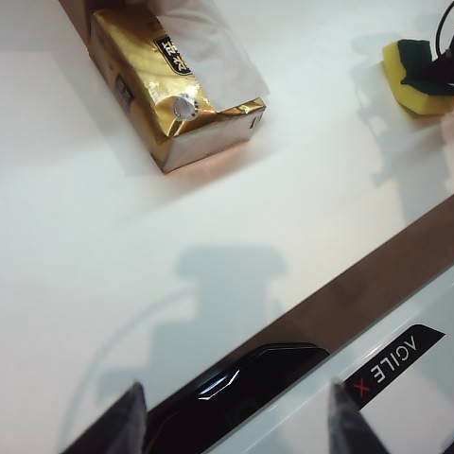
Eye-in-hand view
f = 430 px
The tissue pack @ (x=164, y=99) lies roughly 30.5 cm from the fingertips.
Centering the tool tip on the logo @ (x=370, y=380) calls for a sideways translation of 9.0 cm right.
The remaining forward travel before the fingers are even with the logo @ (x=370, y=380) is 21.1 cm.
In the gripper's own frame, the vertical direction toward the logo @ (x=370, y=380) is down.
